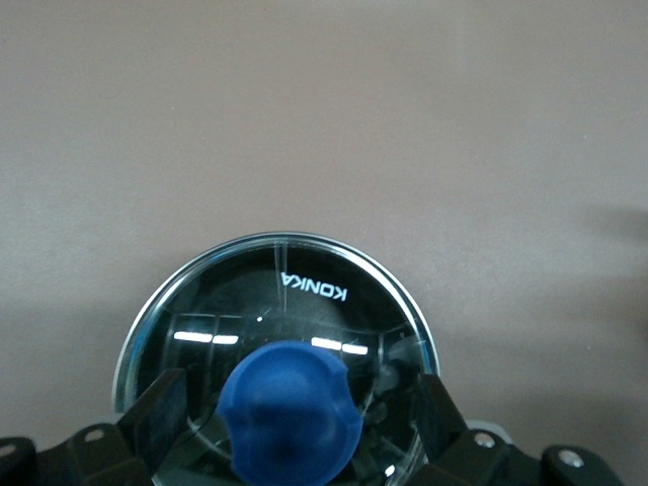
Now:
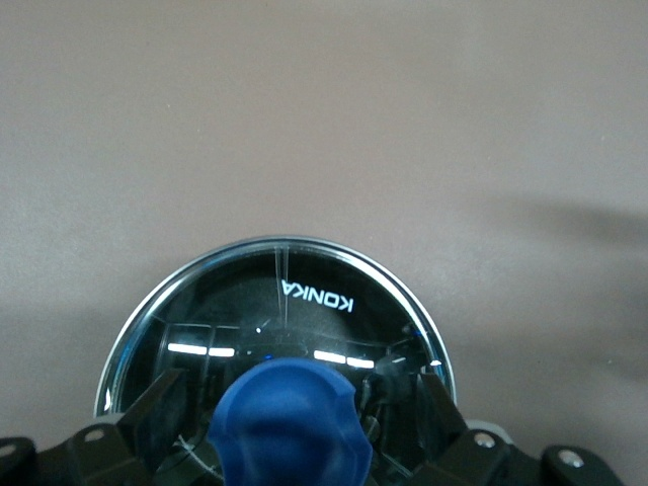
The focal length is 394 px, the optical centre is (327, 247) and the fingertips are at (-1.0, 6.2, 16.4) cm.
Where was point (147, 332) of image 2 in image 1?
[158, 321]
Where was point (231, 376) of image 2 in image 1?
[236, 360]
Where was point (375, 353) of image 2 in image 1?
[368, 340]
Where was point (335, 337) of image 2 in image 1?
[331, 325]
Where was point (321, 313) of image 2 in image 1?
[318, 303]
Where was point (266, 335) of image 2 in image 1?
[267, 324]
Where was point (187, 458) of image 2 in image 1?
[194, 436]
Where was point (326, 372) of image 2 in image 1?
[322, 353]
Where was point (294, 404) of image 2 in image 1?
[293, 382]
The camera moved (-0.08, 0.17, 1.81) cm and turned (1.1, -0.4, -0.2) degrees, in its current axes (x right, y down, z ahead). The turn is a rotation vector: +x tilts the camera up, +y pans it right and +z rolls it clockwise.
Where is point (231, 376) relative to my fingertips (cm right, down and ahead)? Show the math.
Match in image 1: (236, 360)
Lens distortion: small
With the camera's turn undone = (236, 360) rotated by (-1.1, 0.4, 0.2) degrees = (238, 368)
Shift in y = 368 - 376 = -8 px, too small to triangulate
Depth ≈ 20.3 cm
Right of the camera = (x - centre x) × depth / focal length = (231 - 327) × 20.3 / 394 = -4.9 cm
Down from the camera = (y - centre y) × depth / focal length = (376 - 247) × 20.3 / 394 = 6.6 cm
Offset = (right, down, depth) - fingertips = (-4.9, 6.6, 20.3) - (-1.0, 6.2, 16.4) = (-3.9, 0.4, 3.9) cm
Between the fingers? no
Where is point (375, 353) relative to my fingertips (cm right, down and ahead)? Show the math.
Match in image 1: (368, 340)
Lens distortion: small
With the camera's turn undone = (368, 340) rotated by (-1.1, 0.4, 0.2) degrees = (371, 348)
Shift in y = 348 - 353 = -5 px, too small to triangulate
Depth ≈ 21.1 cm
Right of the camera = (x - centre x) × depth / focal length = (375 - 327) × 21.1 / 394 = 2.6 cm
Down from the camera = (y - centre y) × depth / focal length = (353 - 247) × 21.1 / 394 = 5.7 cm
Offset = (right, down, depth) - fingertips = (2.6, 5.7, 21.1) - (-1.0, 6.2, 16.4) = (3.6, -0.5, 4.7) cm
Between the fingers? no
